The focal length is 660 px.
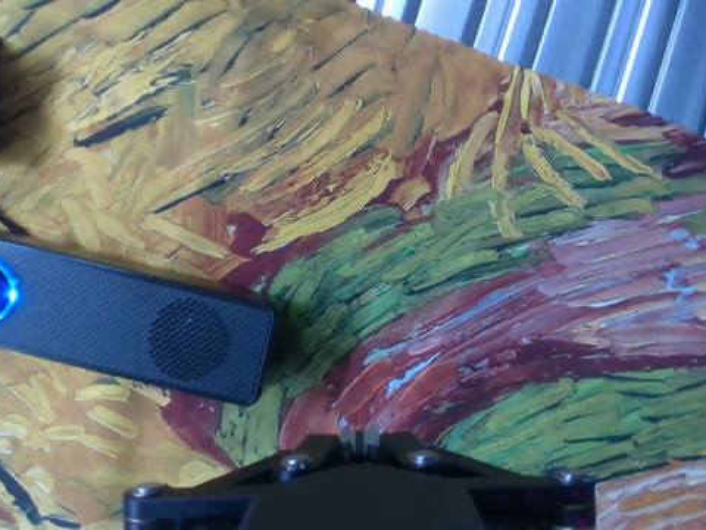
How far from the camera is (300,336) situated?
42.1cm

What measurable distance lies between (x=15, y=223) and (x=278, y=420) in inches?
8.14

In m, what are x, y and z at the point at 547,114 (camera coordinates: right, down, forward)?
(0.125, -0.096, 0.421)

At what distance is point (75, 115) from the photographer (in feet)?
1.393

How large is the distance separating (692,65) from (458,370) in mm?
247

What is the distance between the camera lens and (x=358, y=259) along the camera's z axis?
1.380 ft

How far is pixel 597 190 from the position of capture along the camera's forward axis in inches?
16.52

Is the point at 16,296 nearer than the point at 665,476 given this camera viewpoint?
Yes

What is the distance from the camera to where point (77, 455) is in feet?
1.380

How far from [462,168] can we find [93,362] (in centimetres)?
24.6

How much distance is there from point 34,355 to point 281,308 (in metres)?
0.140

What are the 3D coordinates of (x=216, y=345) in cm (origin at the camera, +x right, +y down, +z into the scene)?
(-7.4, 4.4, 36.4)

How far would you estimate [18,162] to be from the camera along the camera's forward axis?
42.5cm

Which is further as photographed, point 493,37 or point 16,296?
point 493,37

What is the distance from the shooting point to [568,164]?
1.380 ft

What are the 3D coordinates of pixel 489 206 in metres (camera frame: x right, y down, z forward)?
(0.087, -0.037, 0.419)

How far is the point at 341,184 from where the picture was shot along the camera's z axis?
0.422 metres

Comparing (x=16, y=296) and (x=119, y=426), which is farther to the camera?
(x=119, y=426)

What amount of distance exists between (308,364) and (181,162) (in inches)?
5.92

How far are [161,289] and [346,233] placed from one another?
12.0 centimetres

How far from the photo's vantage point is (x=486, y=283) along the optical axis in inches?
16.42
